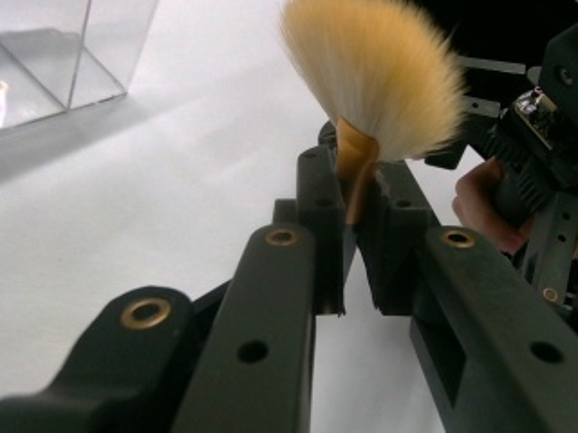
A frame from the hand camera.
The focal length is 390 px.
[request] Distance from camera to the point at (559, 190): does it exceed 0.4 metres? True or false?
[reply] False.
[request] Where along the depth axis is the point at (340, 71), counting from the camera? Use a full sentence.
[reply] The camera sees the point at (340, 71) at a depth of 0.087 metres.
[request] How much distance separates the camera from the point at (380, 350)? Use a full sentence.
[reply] Along the camera's viewing axis, the point at (380, 350) is 0.241 metres out.
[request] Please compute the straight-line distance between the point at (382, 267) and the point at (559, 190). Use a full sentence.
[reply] In the real scene, the point at (382, 267) and the point at (559, 190) are separated by 0.111 metres, point to point.
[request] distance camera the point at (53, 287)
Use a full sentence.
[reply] The camera is separated from the point at (53, 287) by 0.174 metres.
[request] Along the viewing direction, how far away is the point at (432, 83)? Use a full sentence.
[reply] Along the camera's viewing axis, the point at (432, 83) is 0.084 metres out.
